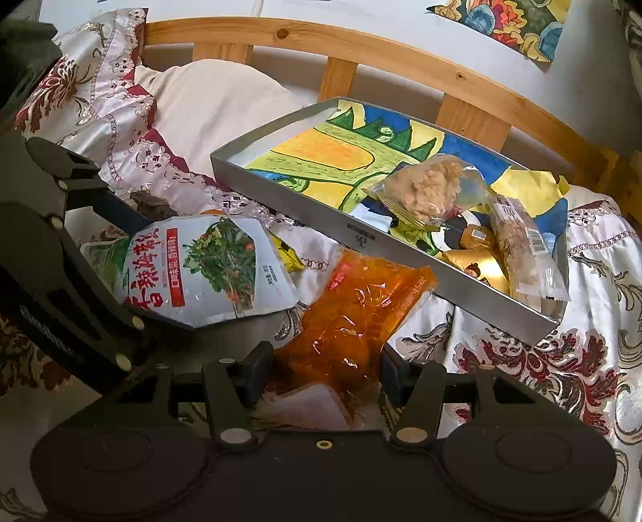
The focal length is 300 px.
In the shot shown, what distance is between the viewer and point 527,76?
0.343 metres

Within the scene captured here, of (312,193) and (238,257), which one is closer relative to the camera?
(238,257)

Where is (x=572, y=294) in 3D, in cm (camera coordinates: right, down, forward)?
(23.1, 1.6, 20.9)

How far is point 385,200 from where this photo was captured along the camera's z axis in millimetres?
254

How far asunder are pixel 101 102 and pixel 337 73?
14.38 inches

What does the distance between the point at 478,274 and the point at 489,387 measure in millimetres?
153

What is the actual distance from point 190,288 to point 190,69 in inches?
16.66

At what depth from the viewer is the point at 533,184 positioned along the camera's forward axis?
0.305m

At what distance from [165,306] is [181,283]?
1.8cm

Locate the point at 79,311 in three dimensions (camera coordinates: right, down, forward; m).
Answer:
(-0.090, 0.013, 0.082)

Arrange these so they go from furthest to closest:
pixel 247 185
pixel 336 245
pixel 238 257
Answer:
pixel 247 185 > pixel 336 245 > pixel 238 257

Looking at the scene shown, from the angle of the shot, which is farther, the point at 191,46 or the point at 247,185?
the point at 191,46

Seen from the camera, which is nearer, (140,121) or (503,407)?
(503,407)

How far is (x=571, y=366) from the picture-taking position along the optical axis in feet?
0.531

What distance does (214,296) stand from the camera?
0.560 ft

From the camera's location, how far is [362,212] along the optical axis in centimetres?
25.6

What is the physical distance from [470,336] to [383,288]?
8.4cm

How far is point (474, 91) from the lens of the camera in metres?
0.348

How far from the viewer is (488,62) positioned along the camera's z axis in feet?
1.165

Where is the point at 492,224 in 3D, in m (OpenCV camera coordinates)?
(0.163, -0.051, 0.257)

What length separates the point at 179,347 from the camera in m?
0.151

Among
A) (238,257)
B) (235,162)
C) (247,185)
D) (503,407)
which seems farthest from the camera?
(235,162)

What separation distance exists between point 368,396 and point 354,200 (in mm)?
206
